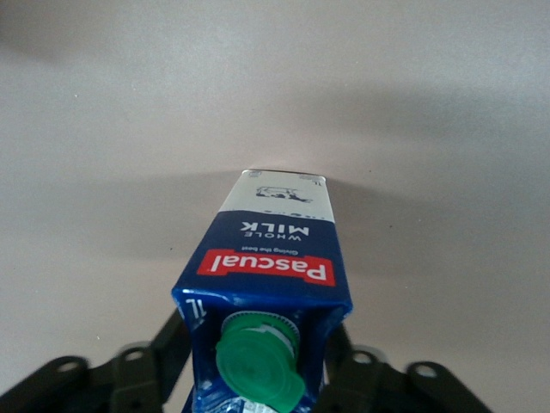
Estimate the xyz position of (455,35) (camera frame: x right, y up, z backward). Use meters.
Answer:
(0.137, 0.134, -0.254)

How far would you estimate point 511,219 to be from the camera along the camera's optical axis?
0.993 feet

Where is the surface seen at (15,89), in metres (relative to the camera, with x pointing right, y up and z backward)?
(-0.226, 0.104, -0.285)

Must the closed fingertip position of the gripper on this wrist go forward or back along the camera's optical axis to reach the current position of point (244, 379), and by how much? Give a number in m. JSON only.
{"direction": "back", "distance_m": 0.044}

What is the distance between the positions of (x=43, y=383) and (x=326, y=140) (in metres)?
0.246

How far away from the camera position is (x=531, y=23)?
0.816 feet

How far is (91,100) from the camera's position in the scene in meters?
0.285

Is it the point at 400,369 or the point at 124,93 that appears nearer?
the point at 124,93

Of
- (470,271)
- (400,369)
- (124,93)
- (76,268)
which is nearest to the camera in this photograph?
(124,93)

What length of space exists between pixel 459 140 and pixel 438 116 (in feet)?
0.093

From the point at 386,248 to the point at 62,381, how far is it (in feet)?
0.914

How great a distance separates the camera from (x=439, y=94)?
26.9cm

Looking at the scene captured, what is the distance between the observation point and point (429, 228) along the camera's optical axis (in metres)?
0.310

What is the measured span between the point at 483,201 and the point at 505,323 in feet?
0.463

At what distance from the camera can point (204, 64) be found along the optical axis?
0.887ft

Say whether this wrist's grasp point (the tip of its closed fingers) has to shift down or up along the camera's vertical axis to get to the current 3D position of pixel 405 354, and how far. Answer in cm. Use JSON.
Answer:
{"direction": "down", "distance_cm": 9.6}

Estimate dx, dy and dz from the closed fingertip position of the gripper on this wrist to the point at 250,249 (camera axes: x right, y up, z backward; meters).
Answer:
(-0.002, 0.044, 0.011)

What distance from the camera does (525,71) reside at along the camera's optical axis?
260 mm

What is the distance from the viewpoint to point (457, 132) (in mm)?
279

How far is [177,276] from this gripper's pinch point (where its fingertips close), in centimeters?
20.1

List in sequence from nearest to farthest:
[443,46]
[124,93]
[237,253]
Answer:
[237,253] → [443,46] → [124,93]

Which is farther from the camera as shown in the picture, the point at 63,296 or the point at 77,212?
the point at 63,296

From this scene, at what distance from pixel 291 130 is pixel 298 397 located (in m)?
0.215

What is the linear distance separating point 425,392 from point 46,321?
0.419m

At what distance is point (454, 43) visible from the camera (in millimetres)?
256

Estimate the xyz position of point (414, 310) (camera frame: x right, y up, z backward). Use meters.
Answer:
(0.141, -0.103, -0.342)

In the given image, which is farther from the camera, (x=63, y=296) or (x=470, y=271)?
(x=63, y=296)
